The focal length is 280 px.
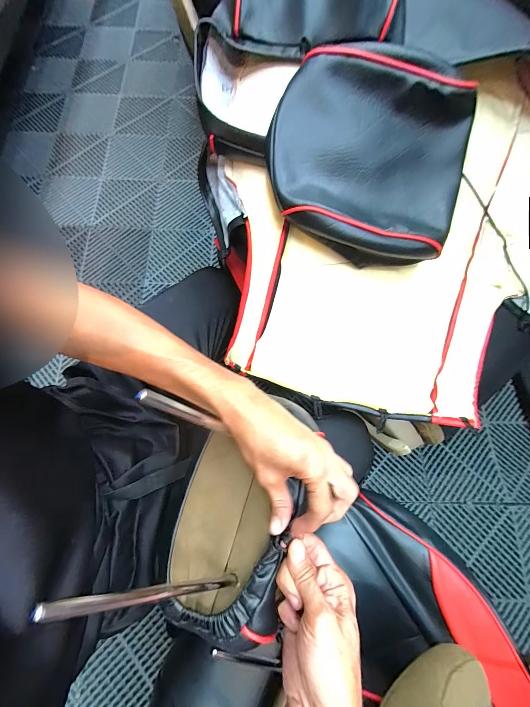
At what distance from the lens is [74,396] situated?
1.512ft

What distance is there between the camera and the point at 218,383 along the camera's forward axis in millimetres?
273

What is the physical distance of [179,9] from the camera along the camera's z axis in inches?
27.30

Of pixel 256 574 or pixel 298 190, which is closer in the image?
pixel 256 574

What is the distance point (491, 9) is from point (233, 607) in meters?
0.831

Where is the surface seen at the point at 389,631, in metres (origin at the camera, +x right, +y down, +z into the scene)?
(0.190, 0.426, 0.425)

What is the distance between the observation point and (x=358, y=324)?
1.443ft

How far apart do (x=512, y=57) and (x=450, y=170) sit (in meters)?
0.151

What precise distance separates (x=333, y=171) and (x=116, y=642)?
3.245 feet

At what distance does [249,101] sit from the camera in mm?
417

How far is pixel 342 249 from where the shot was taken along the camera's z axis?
1.253ft

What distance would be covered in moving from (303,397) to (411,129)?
391mm

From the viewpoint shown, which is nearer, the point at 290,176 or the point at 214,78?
the point at 290,176

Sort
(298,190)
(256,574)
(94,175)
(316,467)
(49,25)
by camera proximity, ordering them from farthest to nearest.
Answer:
(49,25)
(94,175)
(298,190)
(256,574)
(316,467)

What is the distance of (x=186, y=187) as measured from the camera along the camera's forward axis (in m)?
0.975

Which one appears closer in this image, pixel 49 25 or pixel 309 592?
pixel 309 592

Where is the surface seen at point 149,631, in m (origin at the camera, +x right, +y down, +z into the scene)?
(-0.258, 0.621, 0.620)

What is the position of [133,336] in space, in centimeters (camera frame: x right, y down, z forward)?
(-12.9, -1.7, 27.3)

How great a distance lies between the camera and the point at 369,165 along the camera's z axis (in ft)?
1.174

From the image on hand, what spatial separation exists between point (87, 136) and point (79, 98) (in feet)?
0.894

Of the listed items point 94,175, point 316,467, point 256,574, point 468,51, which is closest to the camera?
point 316,467

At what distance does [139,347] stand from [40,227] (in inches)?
37.19

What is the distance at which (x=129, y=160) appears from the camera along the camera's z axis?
101.7cm
